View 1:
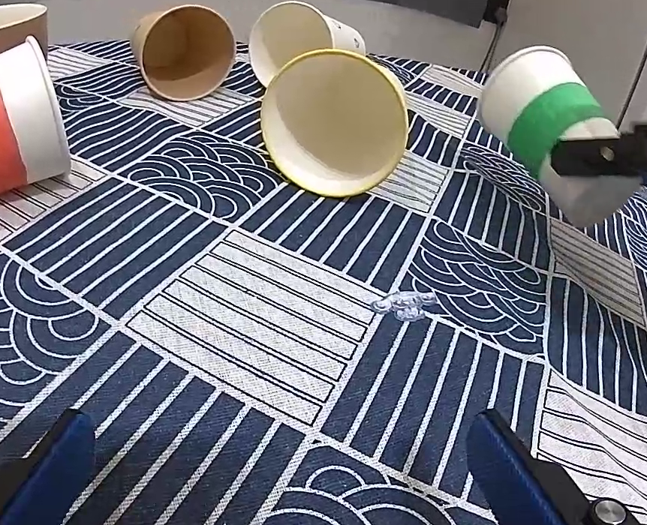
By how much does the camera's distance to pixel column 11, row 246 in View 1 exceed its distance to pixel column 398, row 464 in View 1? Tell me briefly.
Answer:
31 mm more distance.
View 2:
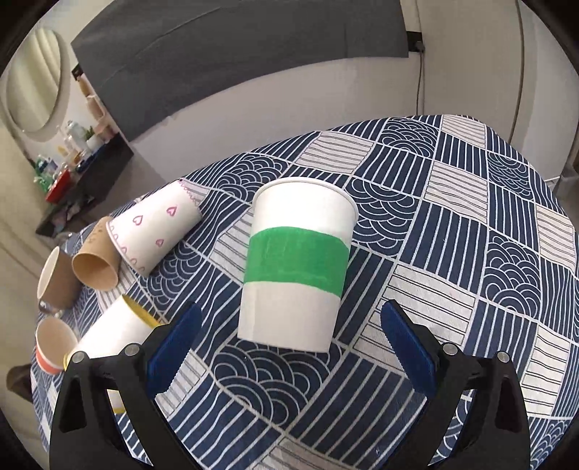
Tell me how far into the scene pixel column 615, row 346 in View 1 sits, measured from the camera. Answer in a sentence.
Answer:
I'd estimate 201 mm.
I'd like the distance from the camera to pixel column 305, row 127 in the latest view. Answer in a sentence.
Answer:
It's about 765 mm away.
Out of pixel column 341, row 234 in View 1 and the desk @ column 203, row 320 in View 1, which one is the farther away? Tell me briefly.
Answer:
Farther: pixel column 341, row 234 in View 1
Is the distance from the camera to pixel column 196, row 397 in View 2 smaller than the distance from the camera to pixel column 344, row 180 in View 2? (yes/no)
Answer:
Yes
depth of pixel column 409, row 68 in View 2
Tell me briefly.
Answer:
Estimated at 549 mm.
